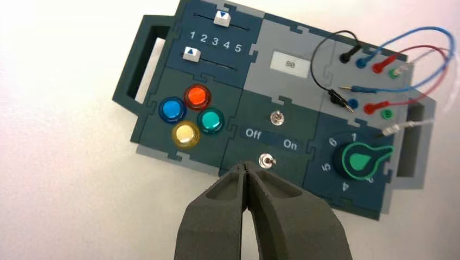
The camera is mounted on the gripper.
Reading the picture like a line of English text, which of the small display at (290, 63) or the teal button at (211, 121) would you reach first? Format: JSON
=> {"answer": "the teal button"}
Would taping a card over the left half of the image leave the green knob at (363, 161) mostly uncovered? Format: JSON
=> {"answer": "yes"}
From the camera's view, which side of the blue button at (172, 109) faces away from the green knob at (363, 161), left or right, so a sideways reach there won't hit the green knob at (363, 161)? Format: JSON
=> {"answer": "left"}
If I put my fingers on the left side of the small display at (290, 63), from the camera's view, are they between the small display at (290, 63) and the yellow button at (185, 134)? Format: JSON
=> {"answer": "yes"}
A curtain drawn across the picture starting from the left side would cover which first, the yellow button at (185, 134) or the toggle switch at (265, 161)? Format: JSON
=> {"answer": "the yellow button"}
